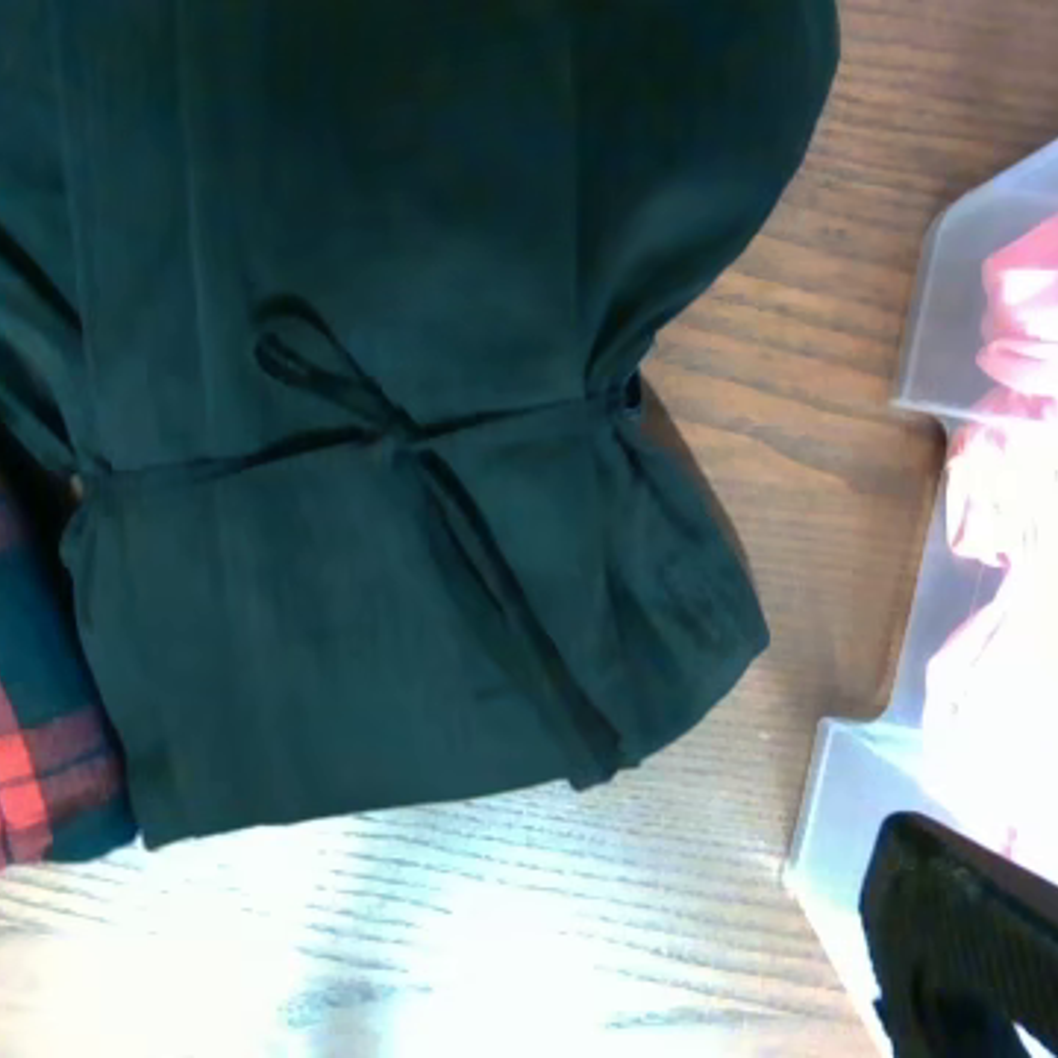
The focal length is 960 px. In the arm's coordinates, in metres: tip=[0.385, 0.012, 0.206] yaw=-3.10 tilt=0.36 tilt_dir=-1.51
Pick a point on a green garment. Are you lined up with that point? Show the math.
Green garment: at (301, 239)
Where the gripper would land: (388, 595)
Gap right in the image ~ -0.023 m
Gap up in the image ~ 0.094 m
Image right, in the arm's axes = (cos(yaw), sin(yaw)) = (cos(-3.10), sin(-3.10)) = (-0.999, -0.042)
Image up, in the arm's axes = (-sin(yaw), cos(yaw)) = (0.042, -0.999)
Move = gap right * image right + gap up * image up = -0.023 * (-0.999, -0.042) + 0.094 * (0.042, -0.999) = (0.027, -0.093) m
Target = tip + move = (0.385, 0.012) + (0.027, -0.093) = (0.412, -0.081) m
Length of the move = sqrt(0.027**2 + (-0.093)**2) = 0.097 m
Lined up (within 0.02 m)? 0.097 >= 0.02, so no
